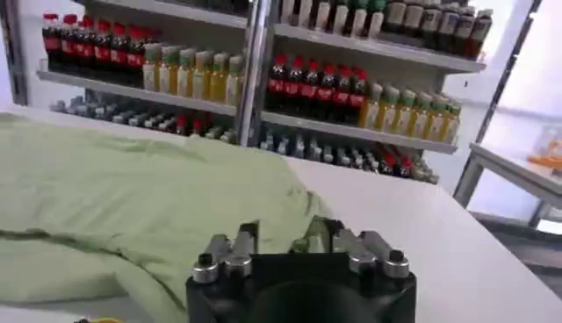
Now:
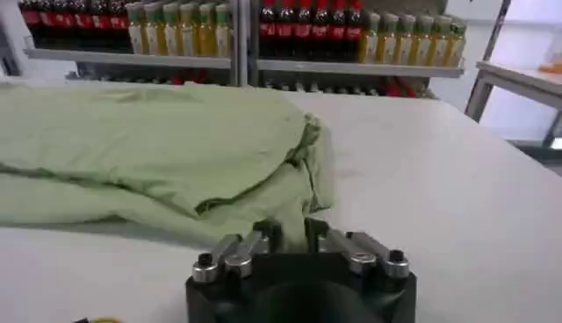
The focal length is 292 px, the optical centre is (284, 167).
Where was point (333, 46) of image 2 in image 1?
[336, 108]
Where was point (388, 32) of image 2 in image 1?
[389, 103]
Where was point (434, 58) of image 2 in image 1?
[430, 133]
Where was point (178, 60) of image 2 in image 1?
[186, 101]
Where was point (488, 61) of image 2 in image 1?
[480, 144]
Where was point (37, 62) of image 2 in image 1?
[46, 84]
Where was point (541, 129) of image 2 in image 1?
[527, 210]
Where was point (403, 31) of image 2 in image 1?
[403, 104]
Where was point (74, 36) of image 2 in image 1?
[89, 66]
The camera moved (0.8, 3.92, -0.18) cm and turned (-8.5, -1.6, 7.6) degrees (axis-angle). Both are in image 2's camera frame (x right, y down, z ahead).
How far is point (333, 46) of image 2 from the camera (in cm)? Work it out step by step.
Same point in image 1: (336, 108)
Lens distortion: small
Without the rotation = (336, 108) rotated by (8.5, 1.6, -7.6) degrees = (335, 53)
Shift in y = 53 - 46 = 7 px, too small to triangulate
Depth by eye ≈ 123.3 cm
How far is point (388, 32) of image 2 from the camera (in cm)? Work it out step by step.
Same point in image 1: (389, 103)
Lens distortion: small
Without the rotation = (389, 103) rotated by (8.5, 1.6, -7.6) degrees = (391, 40)
Shift in y = 40 - 32 = 8 px, too small to triangulate
Depth by eye ≈ 118.9 cm
